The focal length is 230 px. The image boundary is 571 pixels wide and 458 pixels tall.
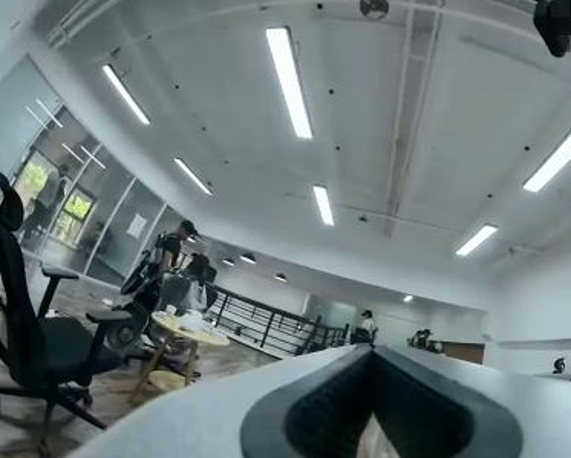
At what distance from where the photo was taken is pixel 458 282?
12.750 ft

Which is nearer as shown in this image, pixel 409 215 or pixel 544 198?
pixel 544 198

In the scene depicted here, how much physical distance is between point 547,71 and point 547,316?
340.7cm

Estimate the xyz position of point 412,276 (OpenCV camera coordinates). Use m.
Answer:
(2.638, 1.041, 4.312)

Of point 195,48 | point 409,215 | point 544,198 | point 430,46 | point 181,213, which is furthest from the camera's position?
point 181,213

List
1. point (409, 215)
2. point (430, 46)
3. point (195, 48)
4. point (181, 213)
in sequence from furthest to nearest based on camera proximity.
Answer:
point (181, 213) → point (409, 215) → point (195, 48) → point (430, 46)

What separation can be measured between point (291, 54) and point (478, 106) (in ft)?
6.171

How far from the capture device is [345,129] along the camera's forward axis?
305.8 cm

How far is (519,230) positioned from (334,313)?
470.4 centimetres

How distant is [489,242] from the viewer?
326.0 cm

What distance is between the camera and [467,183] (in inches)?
98.63

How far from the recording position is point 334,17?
5.817ft

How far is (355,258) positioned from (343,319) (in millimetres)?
1874

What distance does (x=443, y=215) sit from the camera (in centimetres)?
337.7

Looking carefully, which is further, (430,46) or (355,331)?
(355,331)

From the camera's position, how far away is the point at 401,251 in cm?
459.6

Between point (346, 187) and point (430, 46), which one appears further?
point (346, 187)

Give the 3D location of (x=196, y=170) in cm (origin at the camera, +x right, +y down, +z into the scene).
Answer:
(-250.4, -157.8, 657.0)

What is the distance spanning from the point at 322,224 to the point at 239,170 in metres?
2.382

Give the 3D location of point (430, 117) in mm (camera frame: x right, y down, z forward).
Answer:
(1527, -1291, 2059)

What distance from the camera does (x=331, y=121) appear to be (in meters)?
3.053

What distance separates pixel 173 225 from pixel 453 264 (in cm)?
690.7

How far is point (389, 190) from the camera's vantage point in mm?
3453
